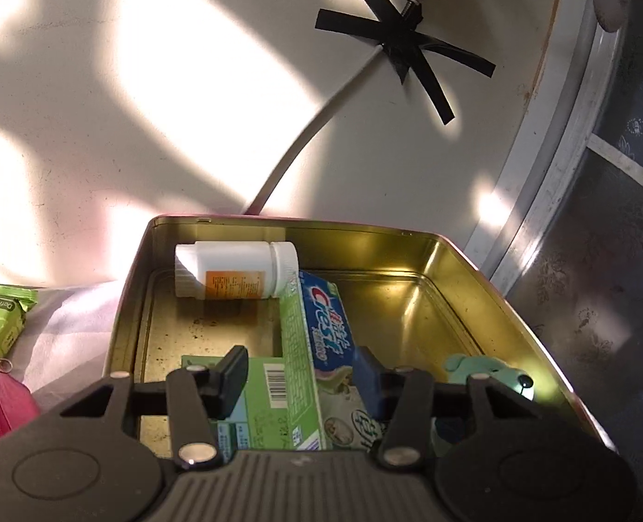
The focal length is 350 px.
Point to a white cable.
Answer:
(308, 133)

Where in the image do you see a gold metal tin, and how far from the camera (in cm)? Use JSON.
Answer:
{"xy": [469, 272], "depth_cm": 33.4}

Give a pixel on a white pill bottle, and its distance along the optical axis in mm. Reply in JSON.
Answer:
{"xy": [236, 269], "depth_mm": 281}

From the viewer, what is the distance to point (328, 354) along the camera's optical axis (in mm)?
209

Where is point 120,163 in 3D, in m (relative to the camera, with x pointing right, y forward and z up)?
(-0.161, 0.238, 0.081)

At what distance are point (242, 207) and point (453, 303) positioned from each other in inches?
9.56

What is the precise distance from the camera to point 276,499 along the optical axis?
0.158 ft

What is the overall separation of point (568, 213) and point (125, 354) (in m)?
0.56

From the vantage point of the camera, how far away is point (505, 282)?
0.52 metres

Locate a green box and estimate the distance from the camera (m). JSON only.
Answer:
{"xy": [268, 387], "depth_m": 0.209}

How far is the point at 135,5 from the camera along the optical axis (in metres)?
0.17

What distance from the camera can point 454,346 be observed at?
1.072ft

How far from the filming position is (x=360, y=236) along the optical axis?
0.35 m

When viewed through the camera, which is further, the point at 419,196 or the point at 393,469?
the point at 419,196

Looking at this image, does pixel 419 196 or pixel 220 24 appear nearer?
pixel 220 24

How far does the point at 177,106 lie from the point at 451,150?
0.31m

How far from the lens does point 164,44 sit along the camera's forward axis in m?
0.20

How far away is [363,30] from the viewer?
0.25 meters

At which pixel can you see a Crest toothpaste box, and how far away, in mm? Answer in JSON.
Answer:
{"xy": [323, 346], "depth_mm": 214}

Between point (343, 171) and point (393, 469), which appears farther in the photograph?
point (343, 171)

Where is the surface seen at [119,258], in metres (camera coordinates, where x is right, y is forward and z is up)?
(-0.189, 0.286, 0.004)

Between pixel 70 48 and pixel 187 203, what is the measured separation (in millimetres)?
173

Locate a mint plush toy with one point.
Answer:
[488,368]
